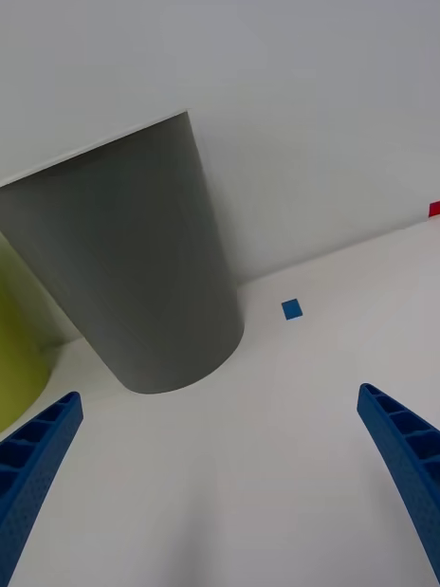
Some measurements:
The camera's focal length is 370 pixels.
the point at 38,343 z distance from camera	540mm.
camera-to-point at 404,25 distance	387mm.
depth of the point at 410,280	391mm.
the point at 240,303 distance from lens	471mm.
